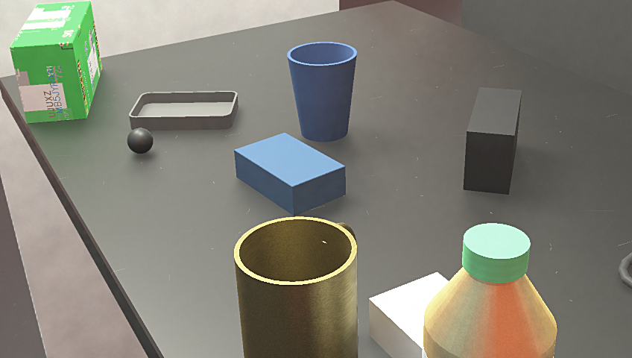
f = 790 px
The spot at 416,75 has a depth from the camera of 96.8 centimetres.
From where the picture was taken, the block at 290,173 is about 69.1 centimetres away.
Between the mug at 299,305 and the box at 57,62, the one closer to the camera is the mug.
In the real scene, the box at 57,62 and the tray at 185,110 are separated by 14.5 centimetres, point to point.
Comparing how far the spot at 549,94 and the spot at 219,280 are from the camera, the farther is the spot at 549,94.
The z-distance from the camera to the tray at 185,110 is 88.9 centimetres.
